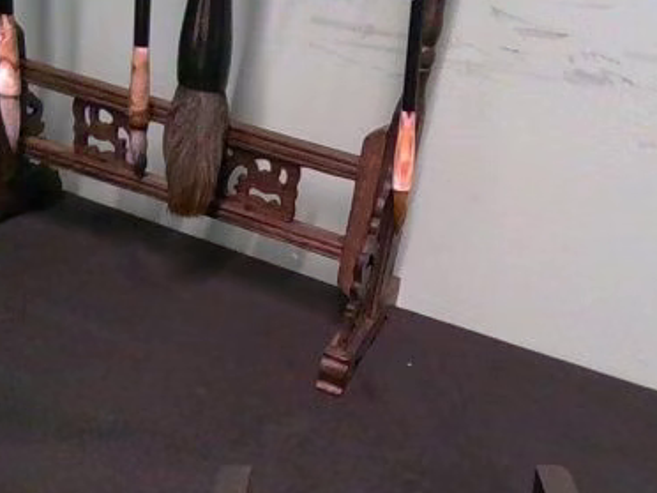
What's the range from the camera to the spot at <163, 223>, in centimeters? 48.1 cm, roughly.
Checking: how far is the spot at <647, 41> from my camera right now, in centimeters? Somewhere near 32.2 cm.
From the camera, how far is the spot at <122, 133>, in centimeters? Its depth is about 40.8 cm.
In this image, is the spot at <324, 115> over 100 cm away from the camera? No.
